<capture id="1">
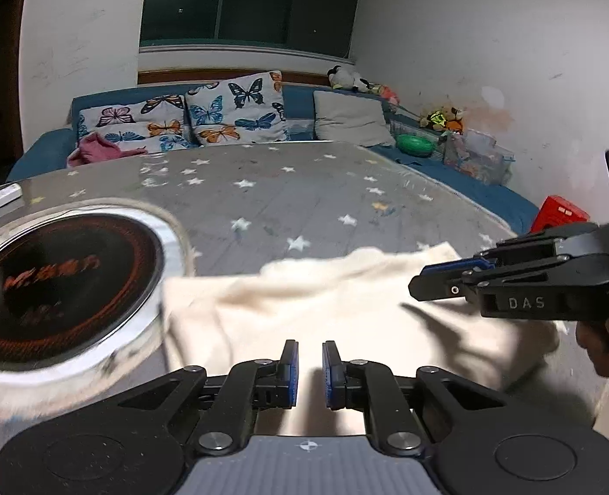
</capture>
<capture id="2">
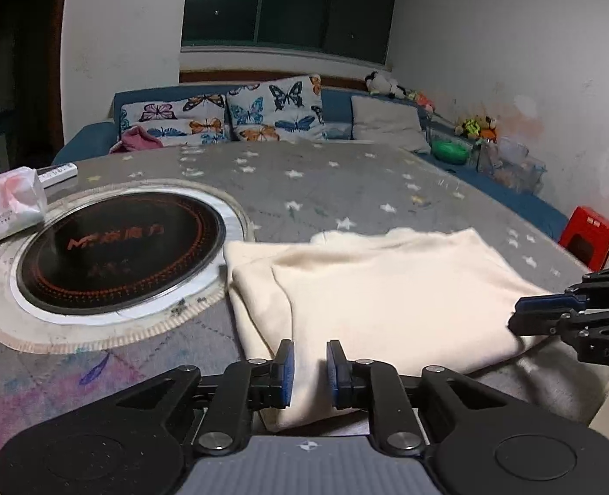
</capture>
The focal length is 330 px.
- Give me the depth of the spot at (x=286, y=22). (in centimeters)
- It's 236.1 cm away.
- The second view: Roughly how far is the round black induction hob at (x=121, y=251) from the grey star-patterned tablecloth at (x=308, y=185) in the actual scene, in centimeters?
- It's about 26.9 cm.
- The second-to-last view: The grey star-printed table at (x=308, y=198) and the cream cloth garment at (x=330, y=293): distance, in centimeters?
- roughly 21.6 cm
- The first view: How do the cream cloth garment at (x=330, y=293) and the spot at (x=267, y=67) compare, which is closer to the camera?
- The cream cloth garment at (x=330, y=293), I think.
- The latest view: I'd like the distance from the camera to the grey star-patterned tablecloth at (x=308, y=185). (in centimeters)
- Its depth is about 45.6 cm.
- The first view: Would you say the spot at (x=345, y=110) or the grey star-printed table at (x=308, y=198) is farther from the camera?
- I'd go with the spot at (x=345, y=110).
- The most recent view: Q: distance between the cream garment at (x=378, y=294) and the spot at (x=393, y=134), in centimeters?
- About 219.3 cm, straight-line.
